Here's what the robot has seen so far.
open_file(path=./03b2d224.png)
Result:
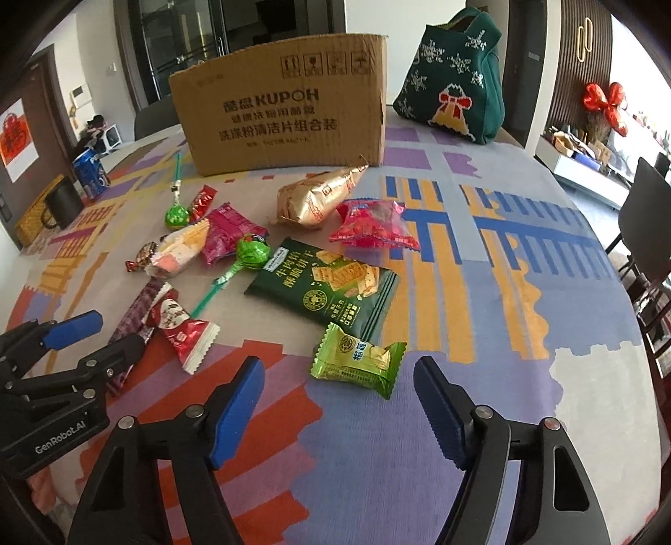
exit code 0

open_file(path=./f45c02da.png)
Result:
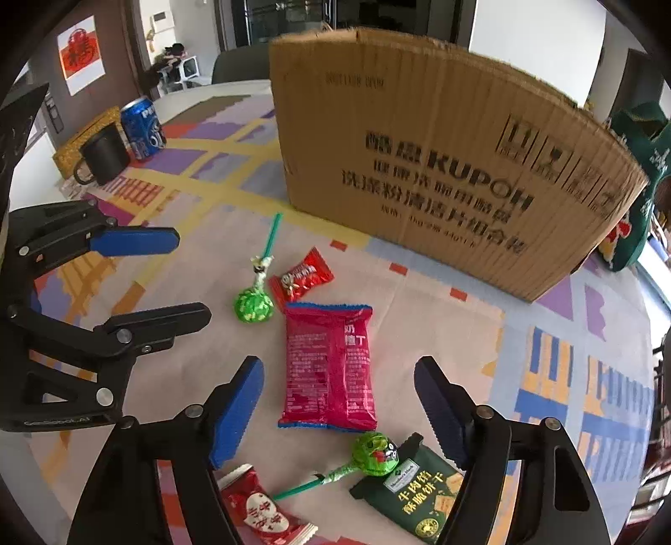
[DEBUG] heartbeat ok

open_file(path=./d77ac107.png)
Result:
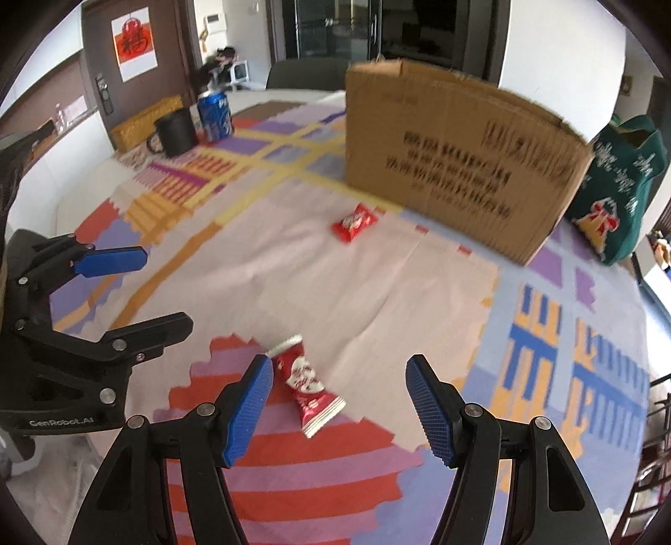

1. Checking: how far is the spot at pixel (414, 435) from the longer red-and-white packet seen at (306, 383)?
8.3 centimeters
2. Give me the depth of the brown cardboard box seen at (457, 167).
20.0 centimeters
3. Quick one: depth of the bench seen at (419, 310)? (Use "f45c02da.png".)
17.7 centimeters
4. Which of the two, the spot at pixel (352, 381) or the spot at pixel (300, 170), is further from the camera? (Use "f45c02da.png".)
The spot at pixel (300, 170)
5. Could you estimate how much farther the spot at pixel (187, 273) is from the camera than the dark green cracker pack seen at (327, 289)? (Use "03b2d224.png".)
3.1 centimeters
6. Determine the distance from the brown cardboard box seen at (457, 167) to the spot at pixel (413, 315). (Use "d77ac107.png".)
14.0 centimeters
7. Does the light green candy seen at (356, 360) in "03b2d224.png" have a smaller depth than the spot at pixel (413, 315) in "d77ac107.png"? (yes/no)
Yes
